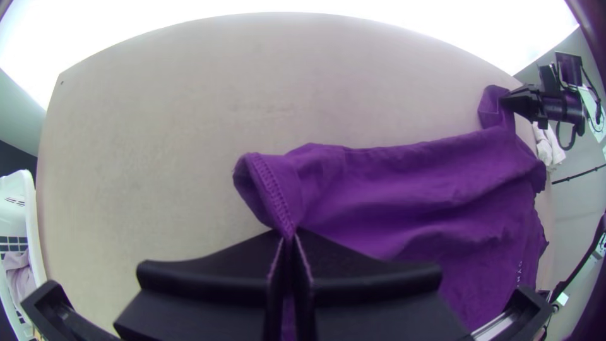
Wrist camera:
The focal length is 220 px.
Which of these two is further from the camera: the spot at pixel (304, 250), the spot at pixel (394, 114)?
the spot at pixel (394, 114)

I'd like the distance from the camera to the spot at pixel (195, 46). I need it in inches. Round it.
7 inches

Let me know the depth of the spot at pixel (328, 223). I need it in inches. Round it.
6 inches

